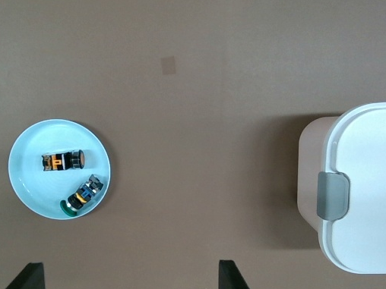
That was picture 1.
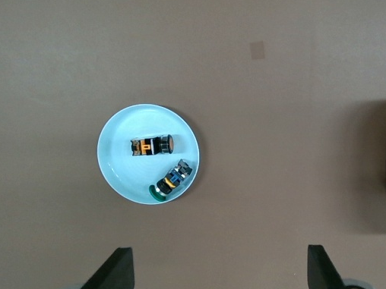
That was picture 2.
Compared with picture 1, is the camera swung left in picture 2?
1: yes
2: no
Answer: 1
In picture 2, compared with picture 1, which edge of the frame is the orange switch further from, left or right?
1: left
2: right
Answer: 1
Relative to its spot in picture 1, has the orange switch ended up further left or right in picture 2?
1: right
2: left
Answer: 1
